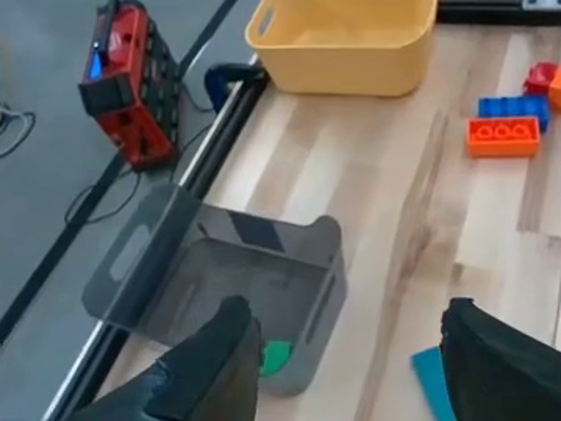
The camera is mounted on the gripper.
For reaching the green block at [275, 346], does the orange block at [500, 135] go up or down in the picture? Down
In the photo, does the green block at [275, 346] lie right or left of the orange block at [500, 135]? Left
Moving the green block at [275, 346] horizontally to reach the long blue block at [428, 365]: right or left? Right
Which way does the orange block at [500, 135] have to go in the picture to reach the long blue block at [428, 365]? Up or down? Down
